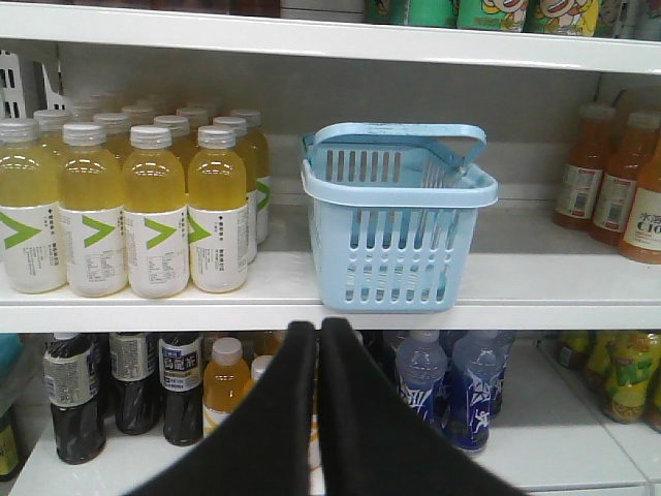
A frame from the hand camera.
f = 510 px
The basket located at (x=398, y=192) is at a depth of 48 cm.
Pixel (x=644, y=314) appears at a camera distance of 63 cm.
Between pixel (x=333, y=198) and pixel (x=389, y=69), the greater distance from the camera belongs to pixel (x=389, y=69).
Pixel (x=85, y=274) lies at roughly 55 cm from the camera.
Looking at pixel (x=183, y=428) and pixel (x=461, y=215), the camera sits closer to pixel (x=461, y=215).
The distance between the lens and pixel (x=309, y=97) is 86 cm.
